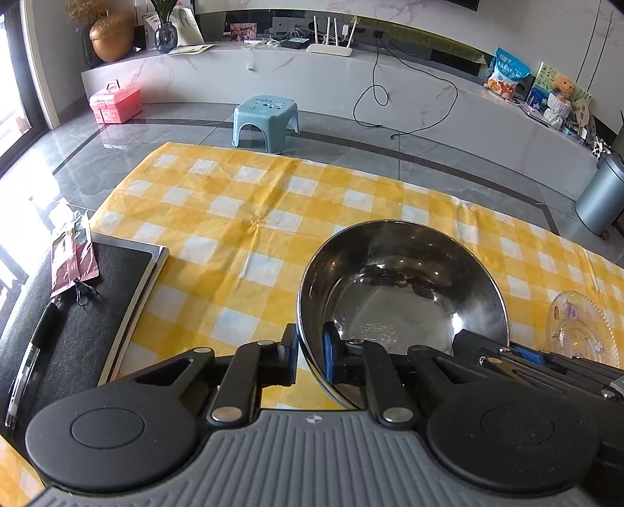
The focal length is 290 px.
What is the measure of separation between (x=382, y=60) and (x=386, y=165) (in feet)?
1.671

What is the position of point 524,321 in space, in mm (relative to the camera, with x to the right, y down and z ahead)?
(205, 59, 223)

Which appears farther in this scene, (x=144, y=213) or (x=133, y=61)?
(x=133, y=61)

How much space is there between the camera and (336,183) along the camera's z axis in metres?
0.312

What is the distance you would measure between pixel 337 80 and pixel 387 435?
1324 mm

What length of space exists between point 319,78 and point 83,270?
1237 mm

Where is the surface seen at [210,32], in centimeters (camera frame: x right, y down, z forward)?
(-58.3, -129.6, 119.8)

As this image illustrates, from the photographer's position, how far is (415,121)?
3.787ft

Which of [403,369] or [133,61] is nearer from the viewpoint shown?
[403,369]

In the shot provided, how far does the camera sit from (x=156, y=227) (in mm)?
257

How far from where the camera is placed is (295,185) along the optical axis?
0.304 meters

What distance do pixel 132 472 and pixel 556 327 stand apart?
13.08 inches

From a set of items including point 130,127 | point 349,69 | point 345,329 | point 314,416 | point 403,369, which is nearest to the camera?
point 314,416

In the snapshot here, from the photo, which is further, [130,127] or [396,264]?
[130,127]

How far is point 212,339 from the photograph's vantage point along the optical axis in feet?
0.652

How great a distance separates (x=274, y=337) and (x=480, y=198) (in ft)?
3.601

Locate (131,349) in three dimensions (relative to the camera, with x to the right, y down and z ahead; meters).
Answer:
(-0.139, 0.068, 0.184)

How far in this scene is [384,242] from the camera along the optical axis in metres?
0.182

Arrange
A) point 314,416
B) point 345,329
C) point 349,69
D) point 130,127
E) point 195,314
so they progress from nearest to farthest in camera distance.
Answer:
point 314,416
point 345,329
point 195,314
point 349,69
point 130,127

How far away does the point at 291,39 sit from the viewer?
1093 millimetres

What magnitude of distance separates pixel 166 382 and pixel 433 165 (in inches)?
48.27

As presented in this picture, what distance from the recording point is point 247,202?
28.4cm

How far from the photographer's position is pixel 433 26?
37.54 inches
